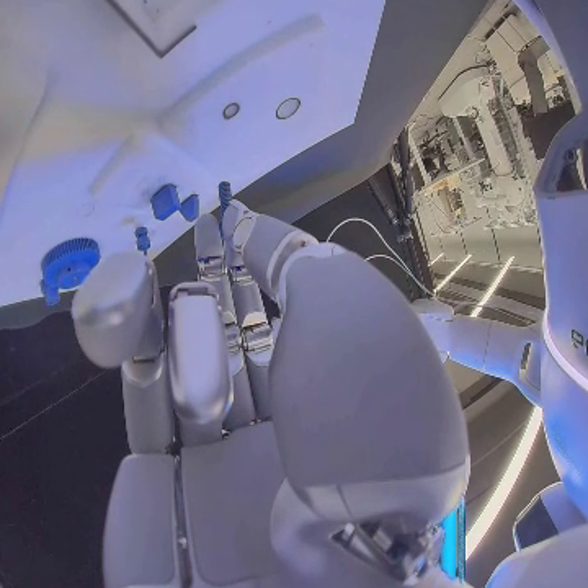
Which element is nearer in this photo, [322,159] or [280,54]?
[280,54]

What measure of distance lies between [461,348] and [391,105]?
0.397 metres

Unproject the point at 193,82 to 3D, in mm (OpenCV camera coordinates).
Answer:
(-57, -96, 95)

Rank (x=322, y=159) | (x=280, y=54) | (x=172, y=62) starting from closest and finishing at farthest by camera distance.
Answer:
(x=172, y=62), (x=280, y=54), (x=322, y=159)

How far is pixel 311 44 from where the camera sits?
10.7 cm

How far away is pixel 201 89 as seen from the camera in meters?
0.102

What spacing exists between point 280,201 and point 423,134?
11.556ft

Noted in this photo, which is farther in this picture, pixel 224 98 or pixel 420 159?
pixel 420 159

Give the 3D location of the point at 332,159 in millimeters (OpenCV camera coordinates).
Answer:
(65, -183, 343)

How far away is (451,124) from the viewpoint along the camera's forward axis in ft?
7.584

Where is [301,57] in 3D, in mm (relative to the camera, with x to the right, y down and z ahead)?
(5, -127, 115)

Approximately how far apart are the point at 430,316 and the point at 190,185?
0.468 meters

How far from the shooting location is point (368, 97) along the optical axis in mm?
201

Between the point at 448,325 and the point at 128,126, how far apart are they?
545mm

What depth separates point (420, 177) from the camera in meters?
2.752

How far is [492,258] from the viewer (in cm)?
292.1

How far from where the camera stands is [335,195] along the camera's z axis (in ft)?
2.119

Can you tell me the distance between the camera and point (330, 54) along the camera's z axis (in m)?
0.122

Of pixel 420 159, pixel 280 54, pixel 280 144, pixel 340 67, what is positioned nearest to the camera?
pixel 280 54

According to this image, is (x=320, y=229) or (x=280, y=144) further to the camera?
(x=320, y=229)

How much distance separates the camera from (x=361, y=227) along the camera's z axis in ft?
2.301

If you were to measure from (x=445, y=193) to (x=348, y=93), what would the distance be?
3383mm
